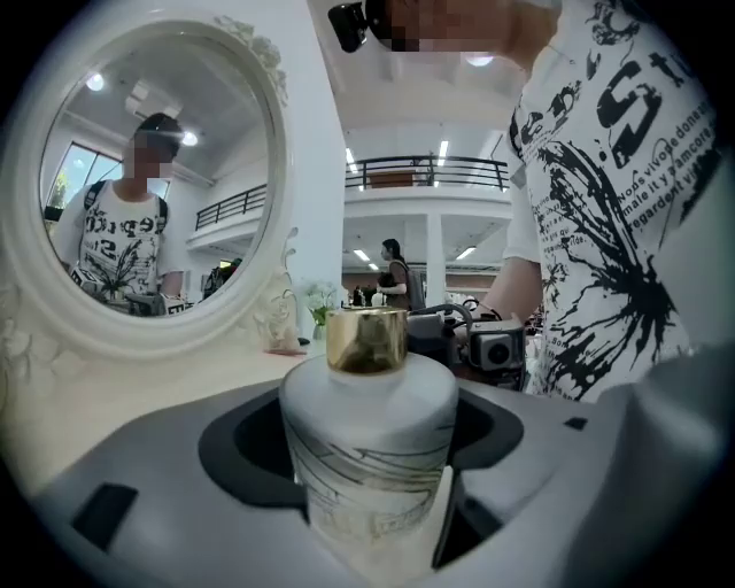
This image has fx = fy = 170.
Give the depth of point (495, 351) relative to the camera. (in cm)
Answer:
Maybe 11.7 centimeters.
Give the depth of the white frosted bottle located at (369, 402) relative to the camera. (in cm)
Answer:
Maybe 6.7 centimeters.
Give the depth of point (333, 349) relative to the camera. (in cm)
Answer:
Maybe 8.4 centimeters.
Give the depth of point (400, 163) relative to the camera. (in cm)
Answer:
Maybe 331.4 centimeters.
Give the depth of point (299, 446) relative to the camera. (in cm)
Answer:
Maybe 6.3 centimeters.
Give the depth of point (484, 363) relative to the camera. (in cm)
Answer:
Maybe 11.8 centimeters.
